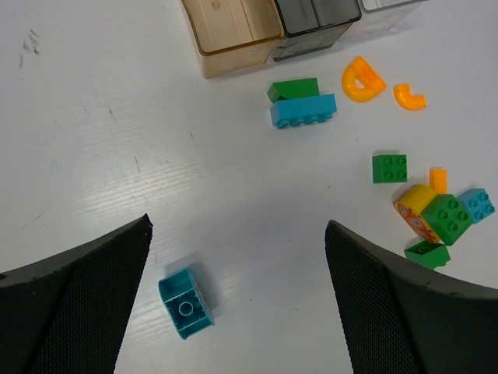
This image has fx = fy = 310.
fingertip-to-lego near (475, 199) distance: 13 in.
